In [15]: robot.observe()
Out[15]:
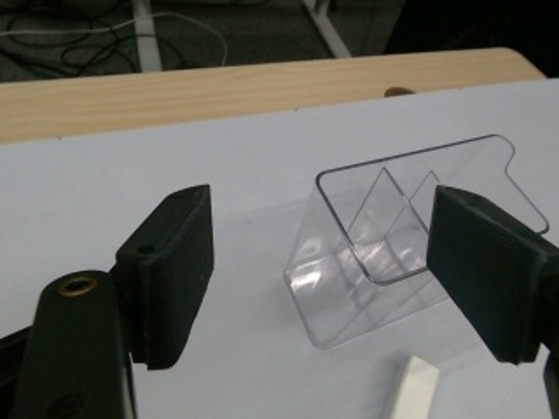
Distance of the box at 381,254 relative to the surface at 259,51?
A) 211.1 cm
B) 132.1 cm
B
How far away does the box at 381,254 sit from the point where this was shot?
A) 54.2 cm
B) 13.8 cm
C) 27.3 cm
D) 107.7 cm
C
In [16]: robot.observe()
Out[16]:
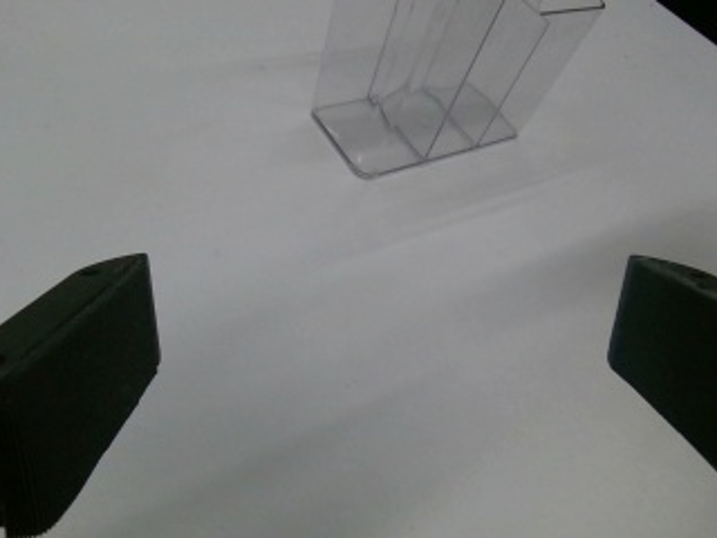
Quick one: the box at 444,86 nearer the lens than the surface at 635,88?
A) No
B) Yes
B
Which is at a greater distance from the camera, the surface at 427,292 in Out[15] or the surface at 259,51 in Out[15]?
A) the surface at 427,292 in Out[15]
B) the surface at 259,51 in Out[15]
B
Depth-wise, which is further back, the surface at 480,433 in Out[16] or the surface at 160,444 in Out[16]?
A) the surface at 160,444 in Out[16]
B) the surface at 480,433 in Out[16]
B
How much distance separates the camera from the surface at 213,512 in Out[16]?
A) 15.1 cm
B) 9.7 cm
A
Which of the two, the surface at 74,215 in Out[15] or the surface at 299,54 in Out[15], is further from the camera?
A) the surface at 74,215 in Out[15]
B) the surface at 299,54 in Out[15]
B
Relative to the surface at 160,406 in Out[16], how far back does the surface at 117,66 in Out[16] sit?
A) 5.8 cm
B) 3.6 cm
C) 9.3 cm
C
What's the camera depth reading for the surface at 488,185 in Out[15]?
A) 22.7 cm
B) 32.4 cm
A
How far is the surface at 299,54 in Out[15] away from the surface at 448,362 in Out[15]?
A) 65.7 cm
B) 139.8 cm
B
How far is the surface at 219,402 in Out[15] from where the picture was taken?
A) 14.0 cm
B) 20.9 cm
B
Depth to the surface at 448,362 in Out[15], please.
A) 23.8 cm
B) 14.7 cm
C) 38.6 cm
A
